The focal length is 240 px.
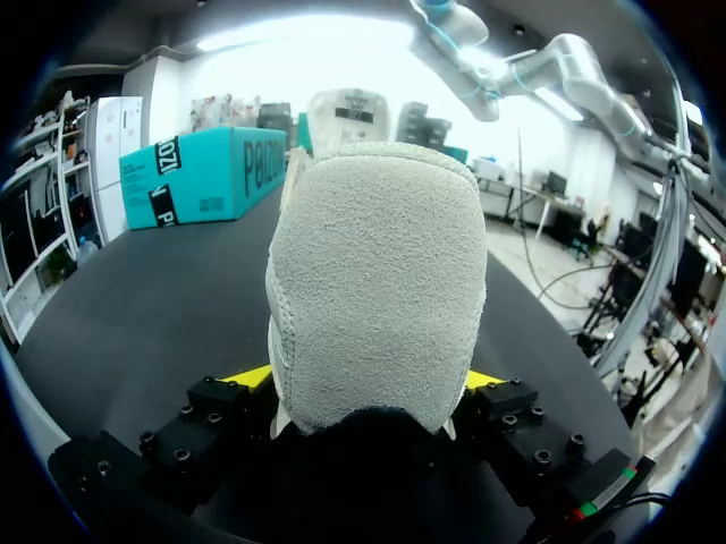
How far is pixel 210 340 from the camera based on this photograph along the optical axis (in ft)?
0.469

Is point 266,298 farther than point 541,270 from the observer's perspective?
No

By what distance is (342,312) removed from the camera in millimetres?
61

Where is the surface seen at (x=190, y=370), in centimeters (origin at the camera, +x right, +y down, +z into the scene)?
(-11.4, 6.1, 11.8)

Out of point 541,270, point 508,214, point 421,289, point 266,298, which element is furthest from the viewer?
point 508,214

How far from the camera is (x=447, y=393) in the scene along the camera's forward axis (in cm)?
6.4

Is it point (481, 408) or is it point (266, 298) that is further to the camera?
point (266, 298)

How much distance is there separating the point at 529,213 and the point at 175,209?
4420 mm

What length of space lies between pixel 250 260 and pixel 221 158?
0.625 feet

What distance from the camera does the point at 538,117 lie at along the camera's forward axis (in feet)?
7.919

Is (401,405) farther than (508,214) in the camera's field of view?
No

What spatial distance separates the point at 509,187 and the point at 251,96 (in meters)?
3.930

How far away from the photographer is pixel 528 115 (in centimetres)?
241.7

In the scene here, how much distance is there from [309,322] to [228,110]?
3520 millimetres

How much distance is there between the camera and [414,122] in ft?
7.253

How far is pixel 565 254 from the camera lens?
8.902ft

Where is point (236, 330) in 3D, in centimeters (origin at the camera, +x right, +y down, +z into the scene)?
(-9.4, 3.9, 15.6)

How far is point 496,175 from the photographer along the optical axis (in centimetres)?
263.2

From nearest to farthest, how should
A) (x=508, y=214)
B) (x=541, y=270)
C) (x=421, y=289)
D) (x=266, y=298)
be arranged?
(x=421, y=289)
(x=266, y=298)
(x=541, y=270)
(x=508, y=214)

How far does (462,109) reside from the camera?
2.410 m

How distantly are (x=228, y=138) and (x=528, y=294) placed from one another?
46.1cm

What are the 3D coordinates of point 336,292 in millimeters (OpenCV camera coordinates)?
(-7, 4, 61)

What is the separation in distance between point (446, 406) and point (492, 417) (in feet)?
0.057
